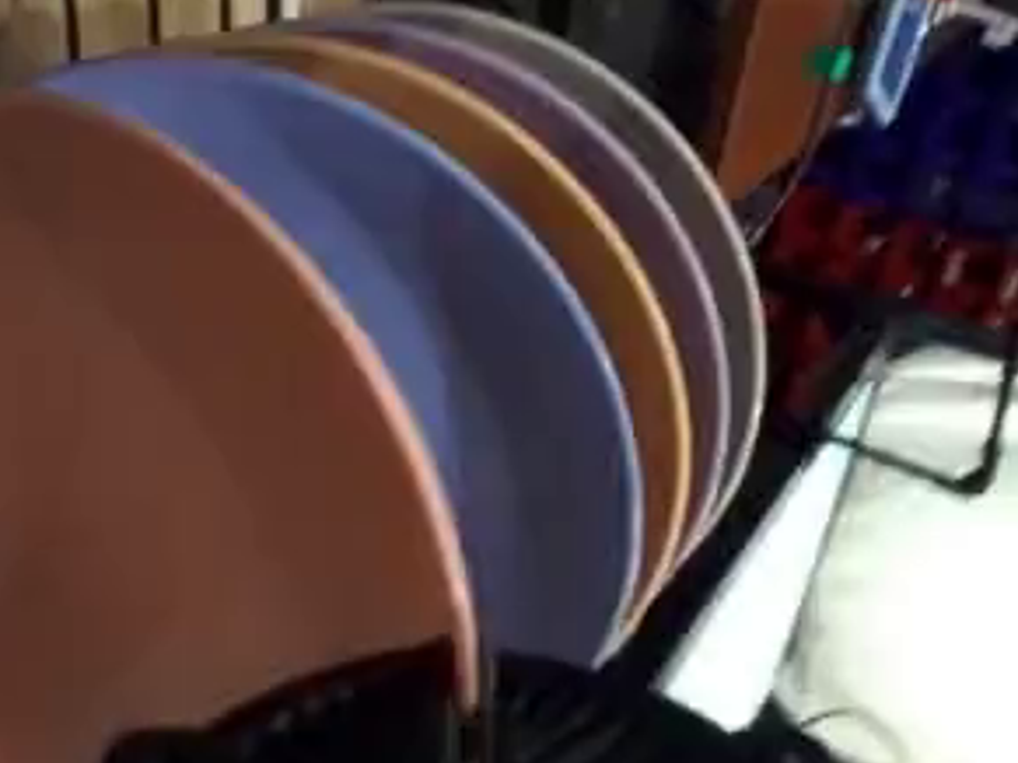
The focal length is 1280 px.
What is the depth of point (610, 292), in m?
0.25
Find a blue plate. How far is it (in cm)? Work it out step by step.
Position in the image: (449, 281)
Edge pixels: (211, 61), (629, 587)
Span in the image = sqrt((629 - 211)^2 + (587 - 61)^2) = 672 px
True span: about 12.4 cm
Distance from the camera = focal length * true span / span in the image = 1280 * 12.4 / 672 = 23.6 cm
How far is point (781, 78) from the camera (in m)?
1.41
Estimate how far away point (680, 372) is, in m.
0.28
